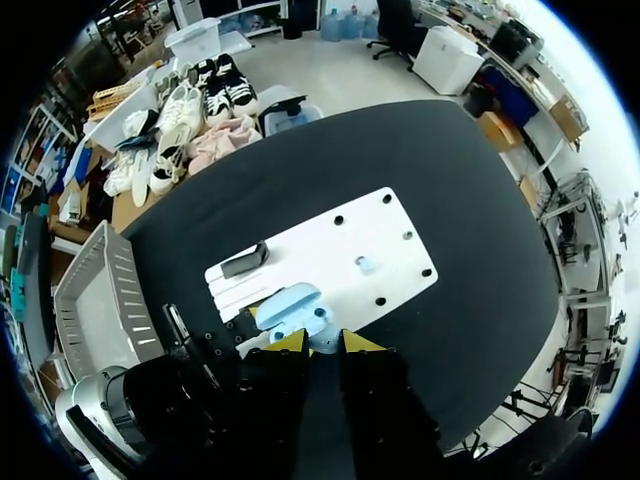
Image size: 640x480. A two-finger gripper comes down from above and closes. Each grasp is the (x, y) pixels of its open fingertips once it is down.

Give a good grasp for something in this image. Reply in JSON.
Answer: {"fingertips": [[243, 249], [255, 278]]}

